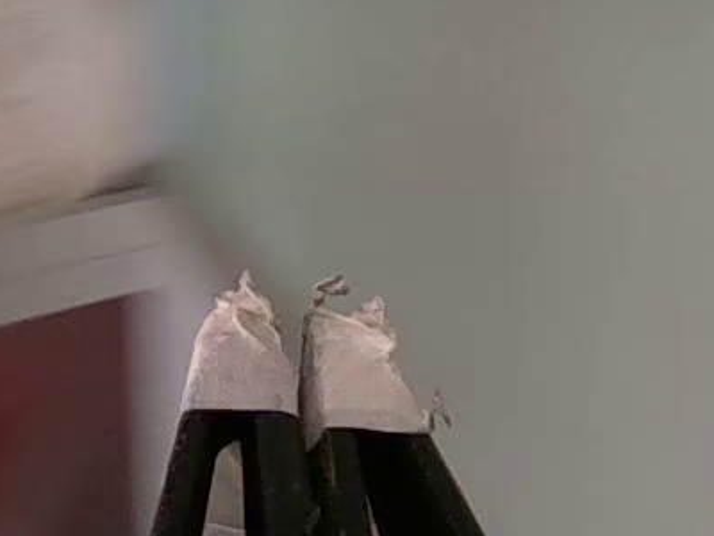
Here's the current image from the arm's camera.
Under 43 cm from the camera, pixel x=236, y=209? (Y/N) N
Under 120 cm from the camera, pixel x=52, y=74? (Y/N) Y
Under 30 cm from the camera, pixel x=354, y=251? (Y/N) N
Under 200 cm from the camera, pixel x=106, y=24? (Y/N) Y
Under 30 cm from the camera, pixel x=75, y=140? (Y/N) N
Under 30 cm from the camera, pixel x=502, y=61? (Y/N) N
